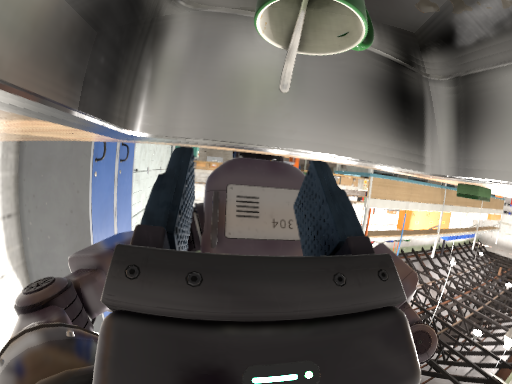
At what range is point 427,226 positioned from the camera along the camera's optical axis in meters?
6.049

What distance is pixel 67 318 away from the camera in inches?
6.19

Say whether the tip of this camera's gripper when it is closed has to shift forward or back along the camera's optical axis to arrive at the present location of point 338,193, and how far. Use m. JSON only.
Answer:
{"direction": "back", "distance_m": 0.026}

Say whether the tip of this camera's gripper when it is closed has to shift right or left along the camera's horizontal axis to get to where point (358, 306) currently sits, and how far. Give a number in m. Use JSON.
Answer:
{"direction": "right", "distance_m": 0.034}

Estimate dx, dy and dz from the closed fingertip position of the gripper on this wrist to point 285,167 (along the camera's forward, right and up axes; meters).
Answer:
(0.516, 0.086, 0.061)

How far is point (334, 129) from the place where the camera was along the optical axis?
284 mm

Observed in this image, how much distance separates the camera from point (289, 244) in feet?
1.845

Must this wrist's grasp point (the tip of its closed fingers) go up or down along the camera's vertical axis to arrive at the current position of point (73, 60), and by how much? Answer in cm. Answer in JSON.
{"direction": "up", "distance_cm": 6.7}

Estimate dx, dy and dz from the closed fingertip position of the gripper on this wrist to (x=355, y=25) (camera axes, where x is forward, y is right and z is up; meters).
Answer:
(0.004, 0.078, 0.118)

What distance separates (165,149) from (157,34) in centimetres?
425.5

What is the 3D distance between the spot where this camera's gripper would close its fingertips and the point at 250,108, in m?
0.158

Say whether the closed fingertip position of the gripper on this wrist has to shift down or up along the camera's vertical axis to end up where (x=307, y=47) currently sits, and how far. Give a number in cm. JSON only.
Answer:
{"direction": "up", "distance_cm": 11.4}

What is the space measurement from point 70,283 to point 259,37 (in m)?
0.400

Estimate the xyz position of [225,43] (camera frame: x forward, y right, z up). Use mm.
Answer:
(240, -36, 177)

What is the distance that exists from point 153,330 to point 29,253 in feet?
4.306

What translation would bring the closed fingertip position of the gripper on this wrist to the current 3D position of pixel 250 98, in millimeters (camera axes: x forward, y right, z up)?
(127, -3, 102)

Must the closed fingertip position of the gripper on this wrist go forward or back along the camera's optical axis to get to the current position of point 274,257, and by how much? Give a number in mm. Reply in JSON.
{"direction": "back", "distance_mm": 62}

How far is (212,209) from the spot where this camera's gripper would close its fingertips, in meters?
0.431

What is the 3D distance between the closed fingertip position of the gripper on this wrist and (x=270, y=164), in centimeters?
51.7

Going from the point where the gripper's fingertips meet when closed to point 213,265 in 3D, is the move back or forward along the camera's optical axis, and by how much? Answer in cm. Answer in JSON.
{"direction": "back", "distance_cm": 6.8}
